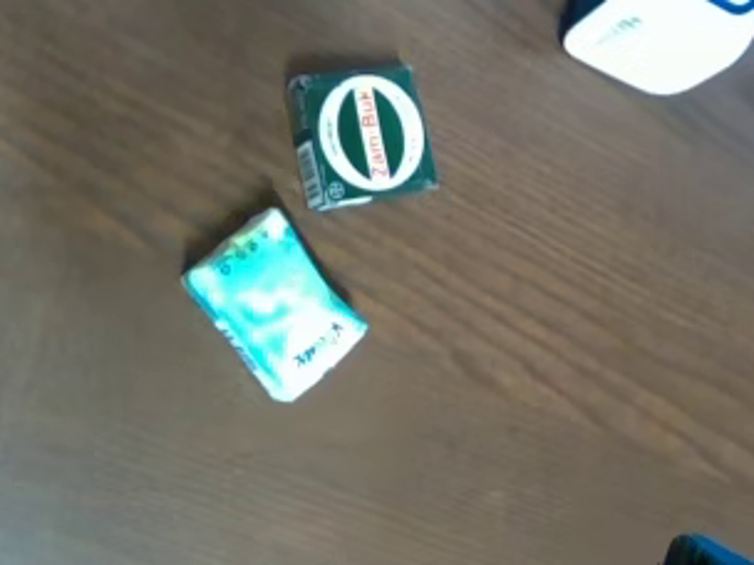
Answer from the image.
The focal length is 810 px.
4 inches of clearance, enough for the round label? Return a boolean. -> True
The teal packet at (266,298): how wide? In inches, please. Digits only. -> 2.0
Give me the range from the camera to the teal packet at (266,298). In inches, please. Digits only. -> 14.2
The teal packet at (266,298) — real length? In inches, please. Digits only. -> 3.0
